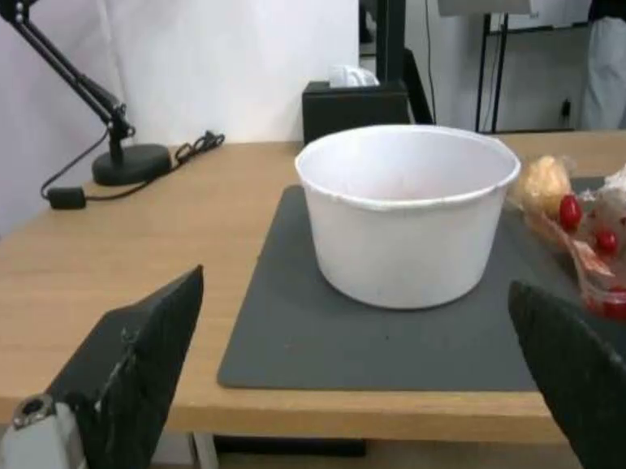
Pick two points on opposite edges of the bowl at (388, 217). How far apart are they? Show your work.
True size ~ 18.1 cm
Edge pixels: (308, 217), (499, 217)
Size in the image = 499 - 308 = 191 px
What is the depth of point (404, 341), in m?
0.35
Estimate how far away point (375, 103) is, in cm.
72.9
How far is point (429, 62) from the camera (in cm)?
264.6
